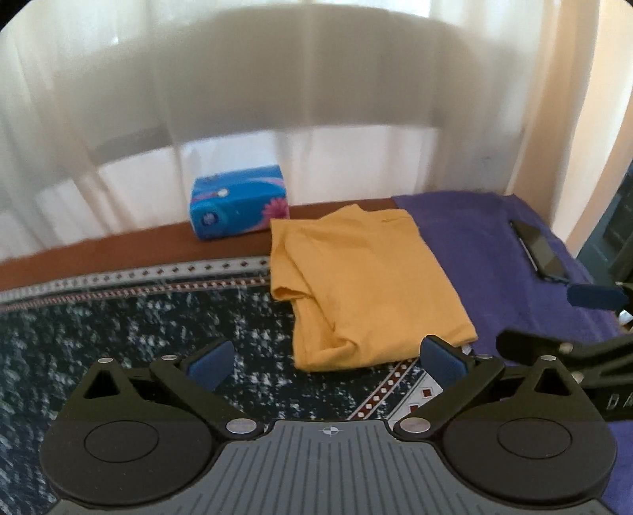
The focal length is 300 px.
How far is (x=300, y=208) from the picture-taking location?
0.443 metres

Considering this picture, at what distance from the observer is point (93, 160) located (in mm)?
333

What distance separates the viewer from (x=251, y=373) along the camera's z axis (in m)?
0.256

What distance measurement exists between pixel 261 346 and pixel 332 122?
33.2 cm

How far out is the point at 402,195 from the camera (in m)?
0.492

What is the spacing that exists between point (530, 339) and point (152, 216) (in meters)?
0.532

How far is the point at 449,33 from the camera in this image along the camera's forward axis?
1.032ft

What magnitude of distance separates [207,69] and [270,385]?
15.26 inches

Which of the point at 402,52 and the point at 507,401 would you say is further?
the point at 402,52

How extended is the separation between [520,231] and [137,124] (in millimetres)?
618

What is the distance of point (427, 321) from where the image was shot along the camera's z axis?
29.7 cm

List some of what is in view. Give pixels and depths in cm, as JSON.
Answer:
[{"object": "folded yellow shirt", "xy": [368, 285], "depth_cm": 33.0}, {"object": "tissue box", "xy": [237, 208], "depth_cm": 36.7}]

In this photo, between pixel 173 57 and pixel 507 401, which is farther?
pixel 173 57

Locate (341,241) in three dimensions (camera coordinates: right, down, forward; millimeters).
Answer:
(17, -37, 378)

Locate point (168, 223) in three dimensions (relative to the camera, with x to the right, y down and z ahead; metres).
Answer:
(-0.276, -0.080, 0.458)

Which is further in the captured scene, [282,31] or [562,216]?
[562,216]

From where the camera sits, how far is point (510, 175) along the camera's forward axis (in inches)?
20.84

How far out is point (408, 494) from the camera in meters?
0.040
